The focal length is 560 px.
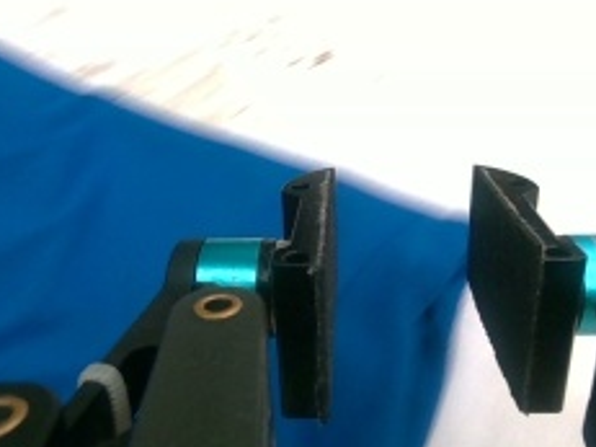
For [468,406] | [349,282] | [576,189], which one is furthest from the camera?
[576,189]

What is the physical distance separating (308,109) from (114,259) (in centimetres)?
10.8

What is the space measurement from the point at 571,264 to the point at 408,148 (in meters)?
0.164

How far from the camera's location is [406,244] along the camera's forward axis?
0.643ft

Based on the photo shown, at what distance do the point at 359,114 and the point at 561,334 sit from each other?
7.31 inches

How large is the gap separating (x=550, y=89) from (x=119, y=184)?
0.198 meters

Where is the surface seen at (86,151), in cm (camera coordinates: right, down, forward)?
(-9.0, -3.1, 24.9)

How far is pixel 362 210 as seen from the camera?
209 millimetres

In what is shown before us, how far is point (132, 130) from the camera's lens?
255 mm

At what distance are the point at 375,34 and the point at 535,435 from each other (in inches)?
8.62

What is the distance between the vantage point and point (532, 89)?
0.256m

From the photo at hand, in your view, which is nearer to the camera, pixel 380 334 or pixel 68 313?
pixel 380 334

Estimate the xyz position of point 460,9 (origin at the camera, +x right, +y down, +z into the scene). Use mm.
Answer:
(92, -122, 310)

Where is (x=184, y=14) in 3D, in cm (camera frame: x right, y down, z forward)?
(-6.5, -12.1, 32.9)

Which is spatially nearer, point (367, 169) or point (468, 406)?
point (468, 406)

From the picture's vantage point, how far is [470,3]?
31.3 cm

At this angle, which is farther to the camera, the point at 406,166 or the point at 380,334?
the point at 406,166

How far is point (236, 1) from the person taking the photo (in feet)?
1.097

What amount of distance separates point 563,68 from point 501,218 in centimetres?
21.1

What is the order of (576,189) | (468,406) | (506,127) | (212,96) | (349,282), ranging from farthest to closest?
1. (212,96)
2. (506,127)
3. (576,189)
4. (349,282)
5. (468,406)

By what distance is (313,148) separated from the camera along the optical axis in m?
0.239

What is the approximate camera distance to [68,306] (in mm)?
195

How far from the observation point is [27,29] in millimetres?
330
